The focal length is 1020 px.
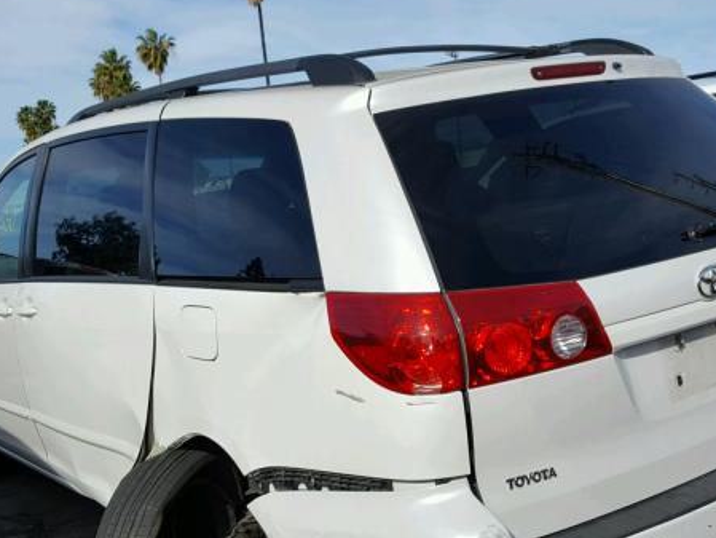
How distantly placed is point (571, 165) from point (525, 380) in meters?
0.64

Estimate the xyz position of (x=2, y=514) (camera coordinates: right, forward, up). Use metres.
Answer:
(-1.75, 5.00, -1.21)

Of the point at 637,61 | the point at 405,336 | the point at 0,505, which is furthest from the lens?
the point at 0,505

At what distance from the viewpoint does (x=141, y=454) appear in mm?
3368

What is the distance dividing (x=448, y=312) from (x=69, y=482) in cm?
232

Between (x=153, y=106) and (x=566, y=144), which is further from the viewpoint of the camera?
(x=153, y=106)

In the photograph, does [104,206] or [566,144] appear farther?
[104,206]

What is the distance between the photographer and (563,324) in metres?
2.44

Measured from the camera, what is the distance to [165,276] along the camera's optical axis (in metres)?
3.24

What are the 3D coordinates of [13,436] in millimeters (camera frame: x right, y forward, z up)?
(-1542, 4567, -750)

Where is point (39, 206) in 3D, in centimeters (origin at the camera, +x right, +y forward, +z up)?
(-131, 424, 26)

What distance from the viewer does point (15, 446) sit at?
4612mm

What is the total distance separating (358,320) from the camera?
2.47 meters

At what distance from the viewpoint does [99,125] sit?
391 cm

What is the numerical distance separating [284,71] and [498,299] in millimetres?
1133

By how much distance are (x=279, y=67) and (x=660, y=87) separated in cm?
118

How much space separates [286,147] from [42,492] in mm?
3220

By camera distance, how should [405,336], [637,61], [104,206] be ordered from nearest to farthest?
1. [405,336]
2. [637,61]
3. [104,206]

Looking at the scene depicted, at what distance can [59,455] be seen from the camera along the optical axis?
408 centimetres

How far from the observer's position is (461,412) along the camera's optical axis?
7.72 ft

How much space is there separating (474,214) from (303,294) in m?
0.49

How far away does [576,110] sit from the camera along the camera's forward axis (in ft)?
9.35
